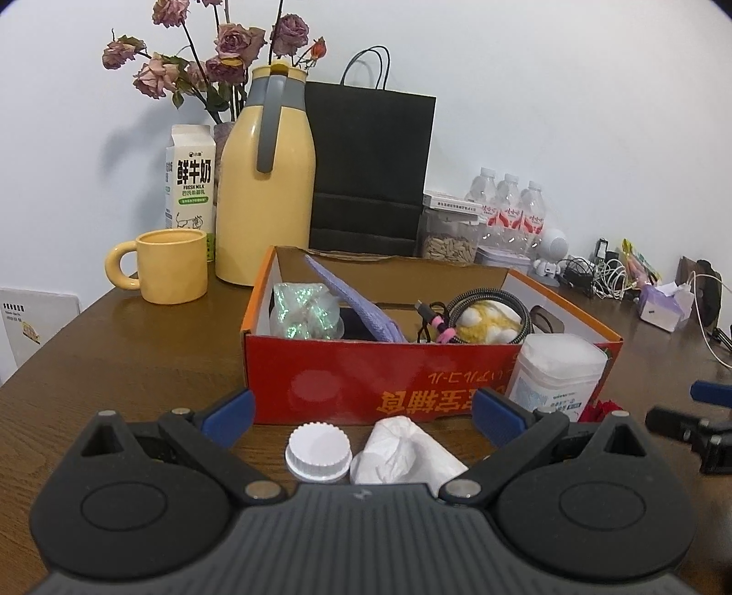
> The white ribbed cap at pixel x=319, y=452 is how far from the camera? (Unit: mm) A rough figure will do.
183
> What's the camera depth reading for the yellow thermos jug at pixel x=266, y=182? (Unit: mm) A rough figure will do.
399
> Camera-to-milk carton at pixel x=190, y=182 range? (Unit: mm) A rough figure will do.
462
> How big is the depth gap between the yellow mug at pixel x=166, y=266 and the crumpled white tissue at pixel x=402, y=451? (Unit: mm) A rough figure will do.
163
> For this photo, is the spot at x=332, y=206 or the purple cloth at pixel x=352, y=301 closer to the camera?
purple cloth at pixel x=352, y=301
> Say the depth of the black paper bag at pixel x=371, y=169. (Unit: mm) A rough figure will do.
549
> How far off is the black paper bag at pixel x=371, y=169 from the white ribbed cap at pixel x=319, y=452? (Unit: mm) A rough figure will do.
485
> Could you check which is nearer to the camera, the glittery ball at pixel x=304, y=311 or the red cardboard box at pixel x=366, y=380?
red cardboard box
